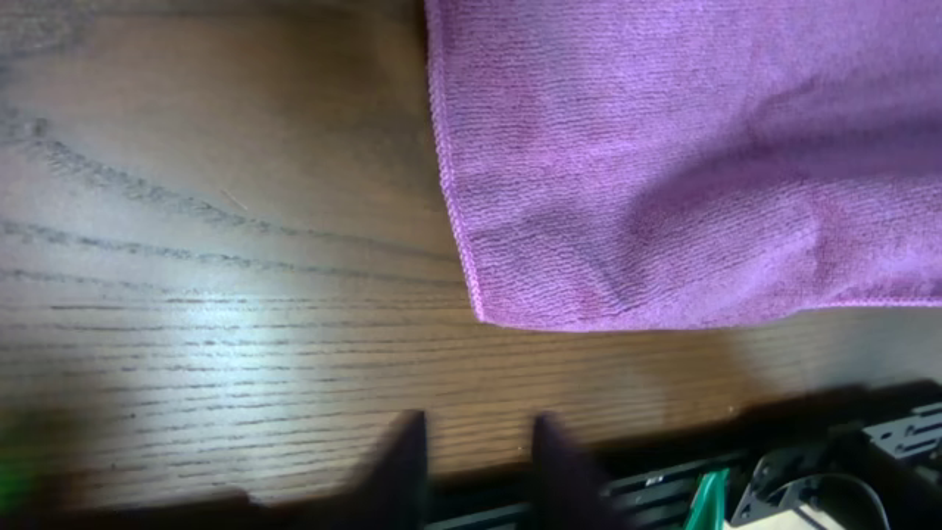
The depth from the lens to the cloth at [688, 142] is 20.9 cm.
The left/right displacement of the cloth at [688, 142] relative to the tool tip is 9.5 cm to the right.
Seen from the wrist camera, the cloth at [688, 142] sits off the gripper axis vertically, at 2.9 cm up.
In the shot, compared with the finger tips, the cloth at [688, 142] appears higher.
